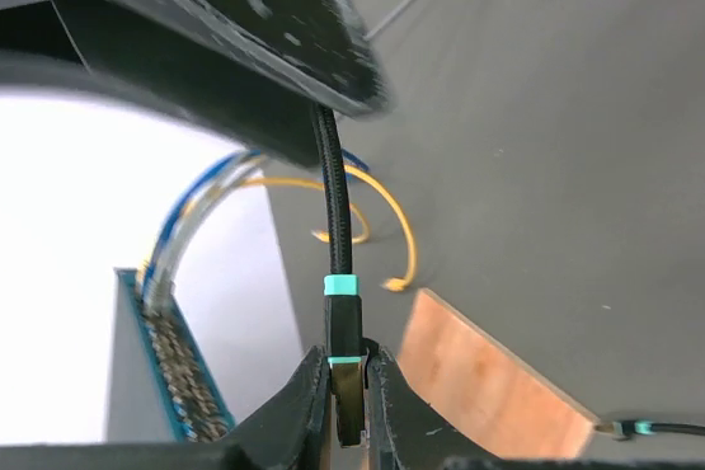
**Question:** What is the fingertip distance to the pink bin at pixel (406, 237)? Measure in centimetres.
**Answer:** not visible

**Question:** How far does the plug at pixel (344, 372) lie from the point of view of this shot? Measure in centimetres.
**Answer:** 12.5 centimeters

